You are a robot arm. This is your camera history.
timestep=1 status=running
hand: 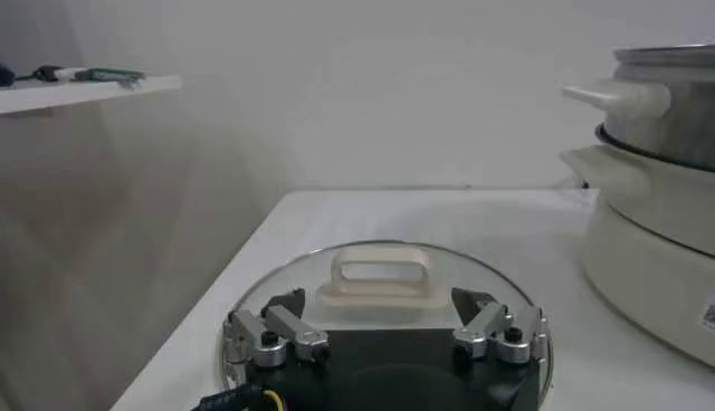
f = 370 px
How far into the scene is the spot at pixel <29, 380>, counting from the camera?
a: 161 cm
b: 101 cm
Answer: b: 101 cm
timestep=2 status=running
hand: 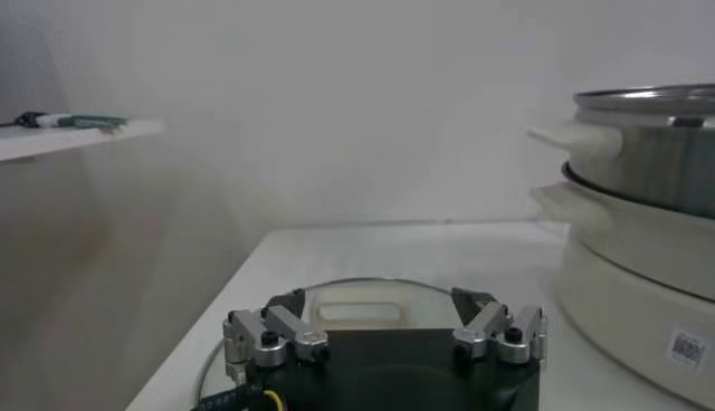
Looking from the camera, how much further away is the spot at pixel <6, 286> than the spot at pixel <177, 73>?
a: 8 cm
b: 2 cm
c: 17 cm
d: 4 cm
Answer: c: 17 cm
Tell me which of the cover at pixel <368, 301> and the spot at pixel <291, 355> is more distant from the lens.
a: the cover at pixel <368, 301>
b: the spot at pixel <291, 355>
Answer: a: the cover at pixel <368, 301>
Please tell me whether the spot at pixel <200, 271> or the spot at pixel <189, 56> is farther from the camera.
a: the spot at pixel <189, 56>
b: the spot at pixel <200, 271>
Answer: b: the spot at pixel <200, 271>
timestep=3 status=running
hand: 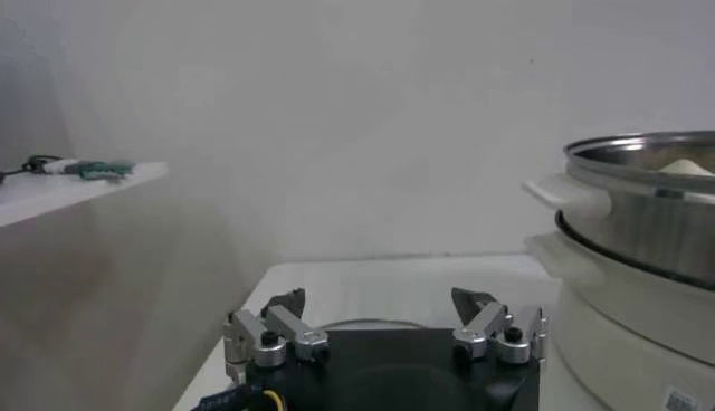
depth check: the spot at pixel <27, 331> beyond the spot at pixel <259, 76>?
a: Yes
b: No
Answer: a: Yes
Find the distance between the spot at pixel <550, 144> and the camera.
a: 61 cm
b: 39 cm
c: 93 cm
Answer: a: 61 cm
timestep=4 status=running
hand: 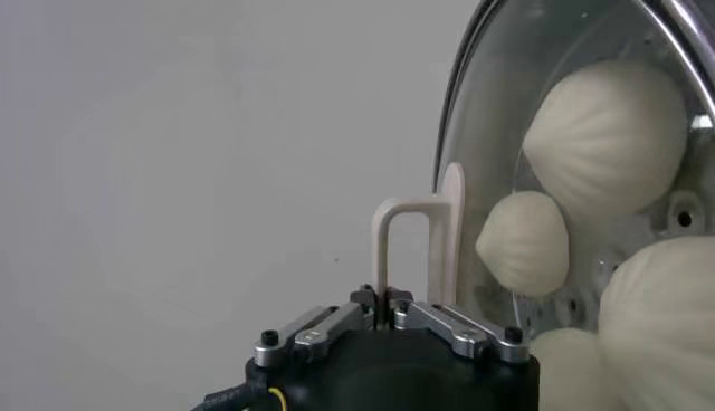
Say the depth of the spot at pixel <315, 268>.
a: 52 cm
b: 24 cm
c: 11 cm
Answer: a: 52 cm
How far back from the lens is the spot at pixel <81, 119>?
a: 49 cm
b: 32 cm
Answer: a: 49 cm
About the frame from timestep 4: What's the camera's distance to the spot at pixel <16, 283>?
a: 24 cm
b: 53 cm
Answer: b: 53 cm
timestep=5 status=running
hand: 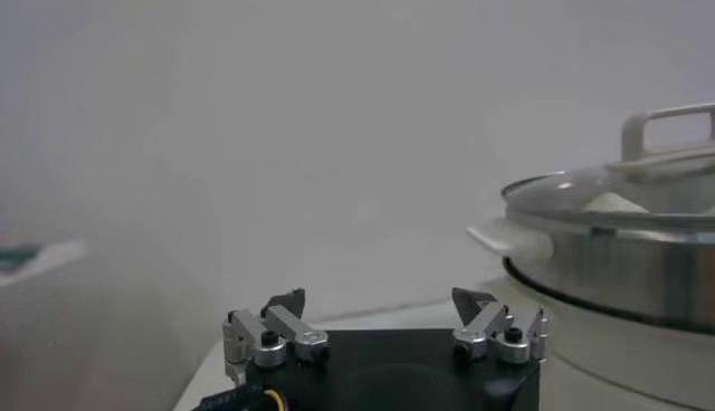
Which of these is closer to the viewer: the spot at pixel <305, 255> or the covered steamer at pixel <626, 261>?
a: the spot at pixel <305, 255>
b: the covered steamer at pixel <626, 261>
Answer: b: the covered steamer at pixel <626, 261>
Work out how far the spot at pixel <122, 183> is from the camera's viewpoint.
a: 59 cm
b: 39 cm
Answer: a: 59 cm
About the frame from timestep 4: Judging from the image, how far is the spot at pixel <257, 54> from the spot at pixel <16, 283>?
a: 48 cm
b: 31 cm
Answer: a: 48 cm
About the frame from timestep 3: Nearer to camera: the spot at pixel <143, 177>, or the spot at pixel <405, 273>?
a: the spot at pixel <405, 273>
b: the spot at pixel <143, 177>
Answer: b: the spot at pixel <143, 177>
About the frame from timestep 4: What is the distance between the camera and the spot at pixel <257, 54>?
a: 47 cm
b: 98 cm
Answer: a: 47 cm
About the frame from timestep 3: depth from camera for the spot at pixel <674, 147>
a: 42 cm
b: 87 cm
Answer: a: 42 cm
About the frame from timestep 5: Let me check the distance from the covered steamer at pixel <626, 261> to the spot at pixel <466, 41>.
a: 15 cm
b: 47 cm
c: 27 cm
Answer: b: 47 cm
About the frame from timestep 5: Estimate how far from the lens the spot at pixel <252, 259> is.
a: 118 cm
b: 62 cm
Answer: b: 62 cm
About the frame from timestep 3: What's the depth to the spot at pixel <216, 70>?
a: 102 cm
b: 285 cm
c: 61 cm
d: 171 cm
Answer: c: 61 cm
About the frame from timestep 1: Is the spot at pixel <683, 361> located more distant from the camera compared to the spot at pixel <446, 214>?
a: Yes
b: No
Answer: b: No
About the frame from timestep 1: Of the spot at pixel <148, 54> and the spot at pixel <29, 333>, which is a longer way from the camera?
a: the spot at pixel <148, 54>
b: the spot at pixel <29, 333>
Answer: b: the spot at pixel <29, 333>
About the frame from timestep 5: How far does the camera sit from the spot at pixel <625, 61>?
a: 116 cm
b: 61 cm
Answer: b: 61 cm
